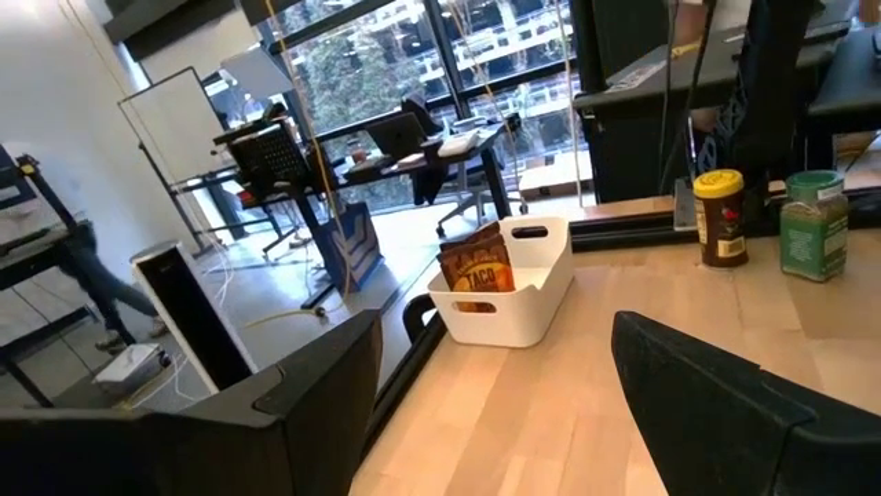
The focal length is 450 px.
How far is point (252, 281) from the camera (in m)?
3.767
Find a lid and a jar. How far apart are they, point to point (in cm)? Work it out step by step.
Lid: pixel (717, 183), depth ≈ 49.2 cm
Jar: pixel (815, 208), depth ≈ 43.0 cm
Difference in the image plane ≈ 6.7 cm
Depth difference = 49.2 − 43.0 = 6.2 cm
Distance = √(difference in the image plane² + depth difference²) = √(6.7² + 6.2²) = 9.1 cm
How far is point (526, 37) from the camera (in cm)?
304.2
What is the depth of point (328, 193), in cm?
246.7
